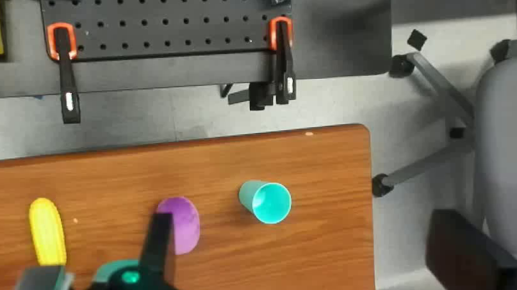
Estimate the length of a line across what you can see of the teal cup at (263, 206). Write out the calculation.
Actual size ~ 5.1 cm
Edge pixels: (261, 221), (267, 182)
Apparent size = sqrt((267 - 261)**2 + (221 - 182)**2) = 39 px
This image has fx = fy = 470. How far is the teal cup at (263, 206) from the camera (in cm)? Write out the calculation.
Distance = focal length * actual size / apparent size = 470 * 5.1 / 39 = 61.5 cm
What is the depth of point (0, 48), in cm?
50.9
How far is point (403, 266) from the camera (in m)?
1.63
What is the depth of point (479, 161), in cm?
104.5
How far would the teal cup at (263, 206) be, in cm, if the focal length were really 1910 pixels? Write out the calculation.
Distance = focal length * actual size / apparent size = 1910 * 5.1 / 39 = 249.8 cm
